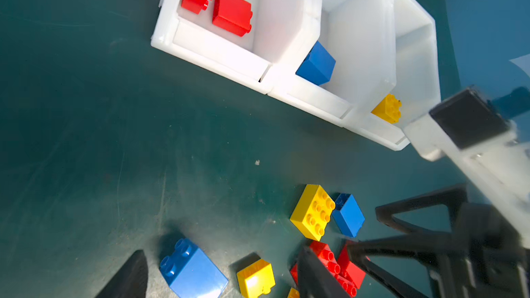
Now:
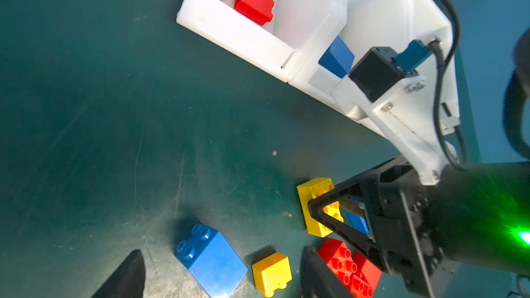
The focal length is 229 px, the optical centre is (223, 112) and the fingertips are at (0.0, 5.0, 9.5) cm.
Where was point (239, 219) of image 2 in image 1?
[223, 229]
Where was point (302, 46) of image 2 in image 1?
[278, 60]
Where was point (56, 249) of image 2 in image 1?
[43, 274]
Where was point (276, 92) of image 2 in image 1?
[255, 104]
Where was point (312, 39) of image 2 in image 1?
[288, 52]
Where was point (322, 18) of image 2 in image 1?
[295, 33]
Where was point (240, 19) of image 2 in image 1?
[214, 38]
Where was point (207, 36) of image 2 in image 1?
[182, 56]
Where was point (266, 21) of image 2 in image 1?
[245, 33]
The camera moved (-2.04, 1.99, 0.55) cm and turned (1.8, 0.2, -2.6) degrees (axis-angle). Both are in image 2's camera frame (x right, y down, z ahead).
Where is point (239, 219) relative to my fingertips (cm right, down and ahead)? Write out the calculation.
Same point in image 1: (223, 229)
Lens distortion: small
With the camera's turn undone = (223, 229) rotated by (-1.8, -0.2, 2.6) degrees = (217, 238)
Disparity in x = 217 - 239 = -22 px
Pixels from centre = 217 - 223 = -6 px
Depth = (focal length * move right - pixels from centre * move ahead) / disparity = (229 * (-2.04) - (-6) * 0.55) / (-22) = (-467.16 - (-3.3)) / (-22) = -463.86 / (-22) = 21.1 cm
Right of the camera ≈ 1.5 cm
Down from the camera ≈ 9.1 cm
Offset = (right, down, depth) - fingertips = (1.5, 9.1, 21.1) - (0.0, 5.0, 9.5) = (1.5, 4.1, 11.6) cm
Is that point where the fingertips would close? no
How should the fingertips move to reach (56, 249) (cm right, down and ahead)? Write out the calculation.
Same point in image 1: (43, 274)
Lens distortion: small, but non-square pixels can throw off triangulation
Depth by eye ≈ 14.4 cm
Right of the camera ≈ -10.5 cm
Down from the camera ≈ 8.0 cm
Offset = (right, down, depth) - fingertips = (-10.5, 8.0, 14.4) - (0.0, 5.0, 9.5) = (-10.5, 3.0, 4.9) cm
Is that point where the fingertips would close? no
